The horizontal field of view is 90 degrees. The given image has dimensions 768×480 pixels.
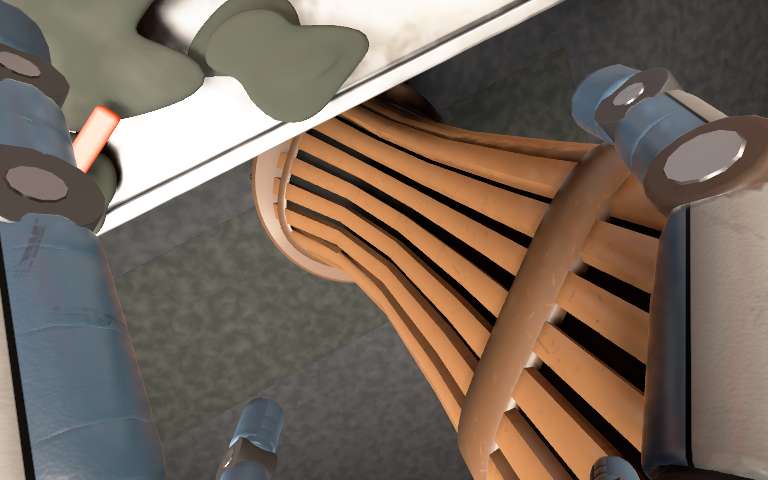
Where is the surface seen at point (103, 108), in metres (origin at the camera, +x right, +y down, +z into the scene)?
(-0.267, -0.125, 0.366)

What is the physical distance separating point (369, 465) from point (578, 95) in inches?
76.80

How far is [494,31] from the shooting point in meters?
0.49

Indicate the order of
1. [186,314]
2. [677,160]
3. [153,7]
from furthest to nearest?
[186,314] > [153,7] > [677,160]

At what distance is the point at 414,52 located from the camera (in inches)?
18.76

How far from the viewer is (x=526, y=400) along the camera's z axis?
31.6 centimetres

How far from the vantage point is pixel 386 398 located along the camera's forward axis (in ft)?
5.46

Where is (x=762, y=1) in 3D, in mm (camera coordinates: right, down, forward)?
(1485, -936, 1510)

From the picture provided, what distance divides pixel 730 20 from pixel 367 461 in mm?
2357

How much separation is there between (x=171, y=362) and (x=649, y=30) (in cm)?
215.5

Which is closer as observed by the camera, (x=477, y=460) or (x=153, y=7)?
(x=477, y=460)

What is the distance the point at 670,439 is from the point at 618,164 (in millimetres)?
304

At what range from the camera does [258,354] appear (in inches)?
57.81

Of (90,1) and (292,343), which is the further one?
(292,343)

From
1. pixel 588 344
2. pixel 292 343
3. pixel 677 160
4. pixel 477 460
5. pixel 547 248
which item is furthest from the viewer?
pixel 292 343

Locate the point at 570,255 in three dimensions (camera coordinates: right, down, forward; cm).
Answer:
(14.9, 1.2, 30.7)

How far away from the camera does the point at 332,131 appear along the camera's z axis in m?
0.91

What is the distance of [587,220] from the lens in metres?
0.30

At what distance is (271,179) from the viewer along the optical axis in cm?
102.8

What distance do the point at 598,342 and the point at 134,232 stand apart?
54.00 inches

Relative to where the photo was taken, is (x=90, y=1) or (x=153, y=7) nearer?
(x=90, y=1)

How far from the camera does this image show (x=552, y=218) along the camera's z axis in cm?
33.9

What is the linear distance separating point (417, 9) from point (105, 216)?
440 mm
